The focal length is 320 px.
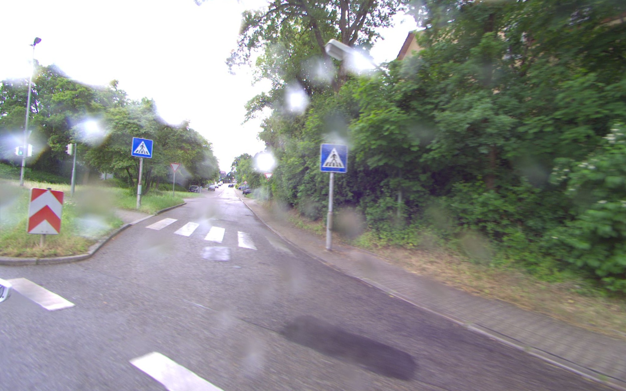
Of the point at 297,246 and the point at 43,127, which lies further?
the point at 43,127

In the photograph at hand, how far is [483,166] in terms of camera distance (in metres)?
8.57

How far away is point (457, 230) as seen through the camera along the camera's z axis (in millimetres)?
8371

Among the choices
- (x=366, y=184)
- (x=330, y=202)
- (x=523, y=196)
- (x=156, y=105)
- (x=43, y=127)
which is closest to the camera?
(x=523, y=196)

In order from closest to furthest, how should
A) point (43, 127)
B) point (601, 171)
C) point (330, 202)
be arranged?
point (601, 171) → point (330, 202) → point (43, 127)

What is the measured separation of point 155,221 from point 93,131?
25.7 feet

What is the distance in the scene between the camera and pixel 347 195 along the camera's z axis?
40.2 feet

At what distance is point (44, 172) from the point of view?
130ft

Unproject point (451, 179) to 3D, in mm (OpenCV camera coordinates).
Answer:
(4266, -741, 10046)

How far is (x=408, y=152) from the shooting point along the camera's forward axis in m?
9.10

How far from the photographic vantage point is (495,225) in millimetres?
7574

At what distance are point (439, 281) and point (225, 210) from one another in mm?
18571

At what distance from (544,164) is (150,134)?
662 inches

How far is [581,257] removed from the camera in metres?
6.18

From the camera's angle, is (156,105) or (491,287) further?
(156,105)

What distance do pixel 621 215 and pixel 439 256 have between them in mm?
3794

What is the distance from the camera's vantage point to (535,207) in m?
7.69

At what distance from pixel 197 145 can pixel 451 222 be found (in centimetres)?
1634

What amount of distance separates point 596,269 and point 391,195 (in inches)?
224

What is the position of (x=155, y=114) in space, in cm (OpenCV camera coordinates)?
(-881, -480, 1784)

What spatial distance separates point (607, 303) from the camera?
562 centimetres

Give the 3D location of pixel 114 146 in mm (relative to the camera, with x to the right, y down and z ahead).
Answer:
(-10411, -2895, 16783)

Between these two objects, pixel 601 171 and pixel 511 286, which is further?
pixel 511 286
